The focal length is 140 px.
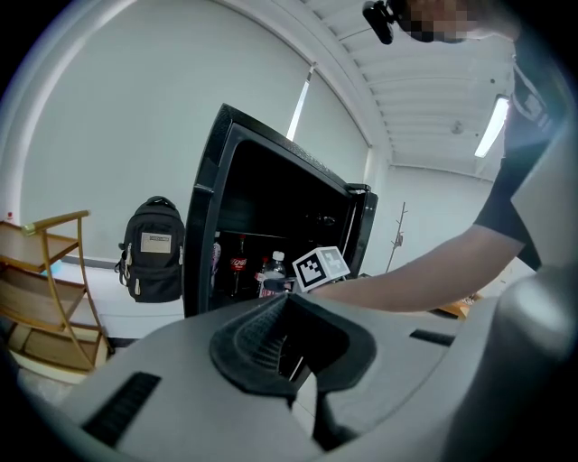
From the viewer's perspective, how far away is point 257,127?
0.157 meters

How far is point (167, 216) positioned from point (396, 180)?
12.522ft

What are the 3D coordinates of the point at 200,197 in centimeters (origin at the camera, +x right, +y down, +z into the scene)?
(-10.1, -3.7, 13.6)

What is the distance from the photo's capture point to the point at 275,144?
0.180 m

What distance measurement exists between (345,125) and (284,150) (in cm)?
196.1

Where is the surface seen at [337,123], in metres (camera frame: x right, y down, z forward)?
(0.585, -1.296, 1.360)

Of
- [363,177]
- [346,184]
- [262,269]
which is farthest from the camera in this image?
[363,177]

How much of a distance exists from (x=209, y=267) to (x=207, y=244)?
0.031 m

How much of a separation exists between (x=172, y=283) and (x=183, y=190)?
0.498 m

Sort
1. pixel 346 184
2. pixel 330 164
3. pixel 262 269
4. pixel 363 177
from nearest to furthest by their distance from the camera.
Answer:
pixel 346 184 → pixel 262 269 → pixel 330 164 → pixel 363 177

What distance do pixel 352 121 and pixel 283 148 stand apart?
88.06 inches

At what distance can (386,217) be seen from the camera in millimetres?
2695

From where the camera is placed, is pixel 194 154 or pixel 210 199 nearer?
pixel 210 199

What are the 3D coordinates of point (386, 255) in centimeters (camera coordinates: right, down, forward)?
(218.7, 59.6, 264.1)

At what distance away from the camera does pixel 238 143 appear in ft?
0.495

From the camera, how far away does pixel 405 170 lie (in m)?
2.422

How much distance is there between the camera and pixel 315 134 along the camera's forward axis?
3.872 ft

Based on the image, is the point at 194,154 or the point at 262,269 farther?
the point at 194,154

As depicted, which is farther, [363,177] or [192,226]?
[363,177]

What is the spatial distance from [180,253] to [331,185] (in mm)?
684

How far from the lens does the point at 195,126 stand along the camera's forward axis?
0.566 m

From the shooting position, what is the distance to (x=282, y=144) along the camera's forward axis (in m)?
0.186

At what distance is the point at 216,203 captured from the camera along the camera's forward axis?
149 millimetres
